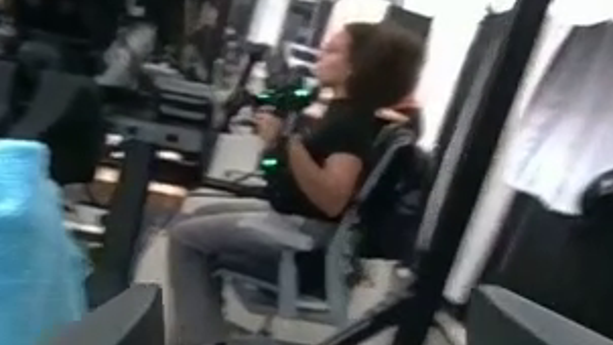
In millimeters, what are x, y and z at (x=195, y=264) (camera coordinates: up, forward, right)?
(-288, 2014, -345)

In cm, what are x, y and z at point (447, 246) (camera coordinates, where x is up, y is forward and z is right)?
(-8.6, 76.2, 16.0)

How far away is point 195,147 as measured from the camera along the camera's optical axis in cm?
36.5

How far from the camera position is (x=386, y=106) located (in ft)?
6.811

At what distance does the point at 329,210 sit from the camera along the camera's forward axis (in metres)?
1.985

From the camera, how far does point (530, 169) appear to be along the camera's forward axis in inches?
145.42

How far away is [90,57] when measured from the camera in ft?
1.131

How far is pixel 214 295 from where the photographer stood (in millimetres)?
2077

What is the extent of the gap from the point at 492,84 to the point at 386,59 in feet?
4.370

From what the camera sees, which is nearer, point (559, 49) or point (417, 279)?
point (417, 279)

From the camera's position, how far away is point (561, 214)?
3.094 meters

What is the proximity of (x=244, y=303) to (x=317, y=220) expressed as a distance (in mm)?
363

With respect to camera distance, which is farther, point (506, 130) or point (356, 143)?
point (356, 143)

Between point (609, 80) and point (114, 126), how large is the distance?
311.9 cm

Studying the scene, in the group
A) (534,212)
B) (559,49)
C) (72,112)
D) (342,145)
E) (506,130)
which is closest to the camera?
(72,112)

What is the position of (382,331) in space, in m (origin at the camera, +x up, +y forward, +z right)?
(-0.206, 0.846, 0.097)

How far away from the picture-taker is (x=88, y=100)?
1.067 feet

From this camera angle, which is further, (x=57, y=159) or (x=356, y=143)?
(x=356, y=143)

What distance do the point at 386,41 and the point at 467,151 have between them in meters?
1.348

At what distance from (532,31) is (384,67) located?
133.6cm

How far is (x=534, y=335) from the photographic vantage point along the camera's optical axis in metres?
0.086

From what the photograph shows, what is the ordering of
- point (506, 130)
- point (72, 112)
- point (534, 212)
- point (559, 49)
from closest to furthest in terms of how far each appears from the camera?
point (72, 112), point (506, 130), point (534, 212), point (559, 49)

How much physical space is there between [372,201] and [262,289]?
436 mm
